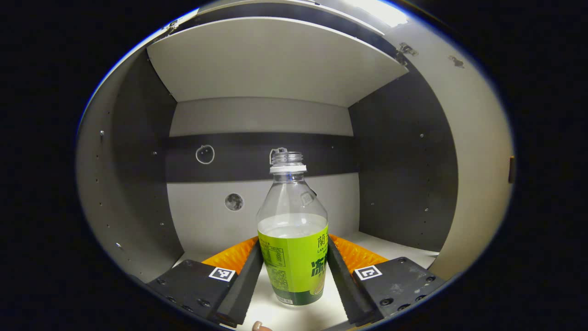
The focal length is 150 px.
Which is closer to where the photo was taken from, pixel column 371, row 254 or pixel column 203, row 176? Pixel column 371, row 254
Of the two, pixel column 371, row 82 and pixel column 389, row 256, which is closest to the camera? Pixel column 389, row 256
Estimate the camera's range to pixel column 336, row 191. 37.6 cm
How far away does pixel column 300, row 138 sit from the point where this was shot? 35.4 cm
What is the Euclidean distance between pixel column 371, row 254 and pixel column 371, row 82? 38.5 cm
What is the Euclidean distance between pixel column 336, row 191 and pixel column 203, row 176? 33.2 cm
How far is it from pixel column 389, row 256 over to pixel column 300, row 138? 38.8 cm
